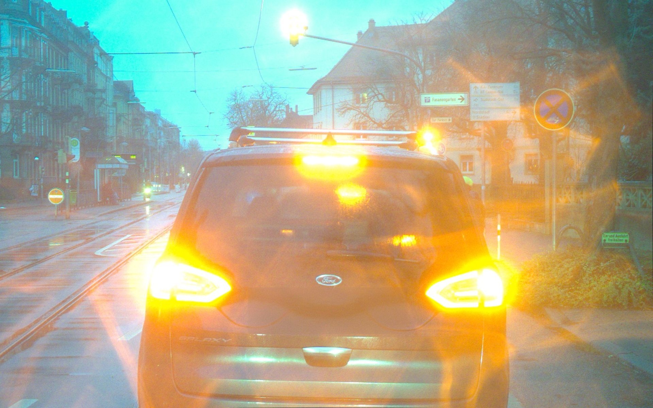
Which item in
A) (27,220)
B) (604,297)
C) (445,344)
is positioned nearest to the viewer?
(445,344)

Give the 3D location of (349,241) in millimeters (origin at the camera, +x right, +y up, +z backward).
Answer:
(110, -184, -5185)

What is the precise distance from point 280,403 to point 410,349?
62 cm

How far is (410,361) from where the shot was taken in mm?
5102

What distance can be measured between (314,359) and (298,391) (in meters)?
0.15

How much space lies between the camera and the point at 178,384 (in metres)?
5.20

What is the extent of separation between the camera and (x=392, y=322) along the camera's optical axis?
5.12 metres

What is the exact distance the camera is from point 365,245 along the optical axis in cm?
529

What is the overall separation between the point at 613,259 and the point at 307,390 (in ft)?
34.5

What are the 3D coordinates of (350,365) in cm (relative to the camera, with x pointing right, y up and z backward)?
(11, -73, -515)

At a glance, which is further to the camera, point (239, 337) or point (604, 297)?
point (604, 297)

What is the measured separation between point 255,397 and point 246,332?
0.94 ft

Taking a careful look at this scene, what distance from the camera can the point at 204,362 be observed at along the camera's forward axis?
206 inches

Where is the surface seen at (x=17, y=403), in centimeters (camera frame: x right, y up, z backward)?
(-209, -138, -796)

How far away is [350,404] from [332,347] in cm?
26

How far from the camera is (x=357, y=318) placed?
517 cm

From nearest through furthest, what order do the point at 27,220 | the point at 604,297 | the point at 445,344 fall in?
the point at 445,344 < the point at 604,297 < the point at 27,220

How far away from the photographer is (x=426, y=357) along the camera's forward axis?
5158 mm

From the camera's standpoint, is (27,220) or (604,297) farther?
(27,220)

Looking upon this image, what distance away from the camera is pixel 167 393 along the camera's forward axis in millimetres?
5203

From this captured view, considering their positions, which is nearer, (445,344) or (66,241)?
(445,344)

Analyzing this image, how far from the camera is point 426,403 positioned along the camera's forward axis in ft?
16.8

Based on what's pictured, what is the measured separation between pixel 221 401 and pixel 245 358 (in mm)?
221
